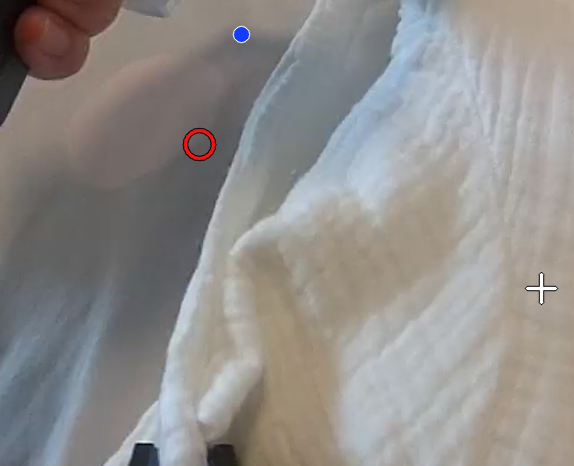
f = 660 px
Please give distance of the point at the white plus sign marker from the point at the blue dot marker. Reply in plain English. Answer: The real-world distance between the point at the white plus sign marker and the point at the blue dot marker is approximately 18.5 cm.
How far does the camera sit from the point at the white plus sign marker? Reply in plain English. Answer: The image puts the point at the white plus sign marker at a depth of 15.0 cm.
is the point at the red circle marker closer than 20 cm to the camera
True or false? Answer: False
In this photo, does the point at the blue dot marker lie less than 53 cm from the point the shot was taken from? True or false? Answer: True
